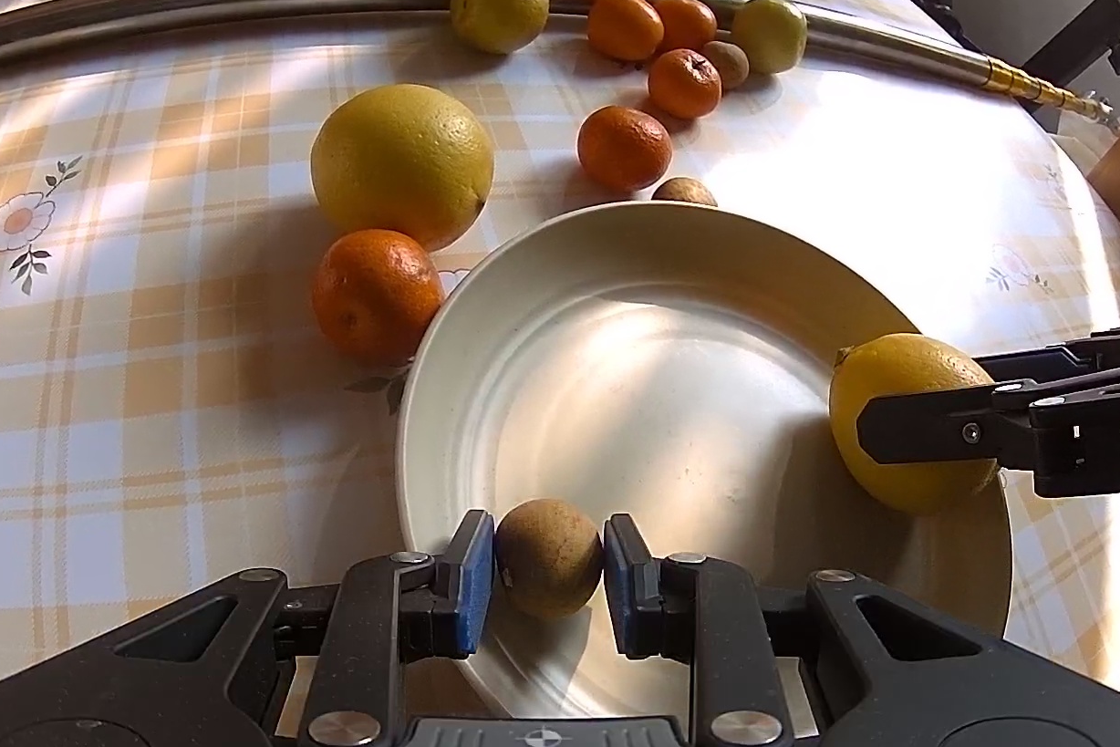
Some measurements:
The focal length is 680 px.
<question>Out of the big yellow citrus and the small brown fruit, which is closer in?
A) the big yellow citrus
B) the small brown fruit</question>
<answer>A</answer>
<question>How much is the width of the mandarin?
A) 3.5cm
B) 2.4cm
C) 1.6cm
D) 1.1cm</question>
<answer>A</answer>
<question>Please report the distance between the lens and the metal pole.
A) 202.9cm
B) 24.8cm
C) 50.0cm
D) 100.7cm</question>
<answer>B</answer>
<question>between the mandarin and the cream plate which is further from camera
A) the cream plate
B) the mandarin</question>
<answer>A</answer>
